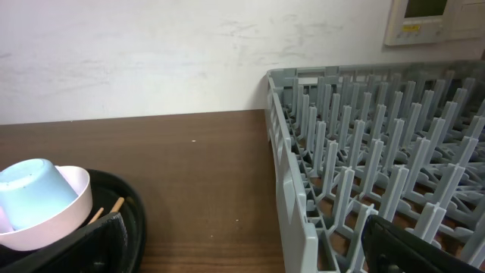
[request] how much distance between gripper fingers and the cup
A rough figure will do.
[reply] 304 mm
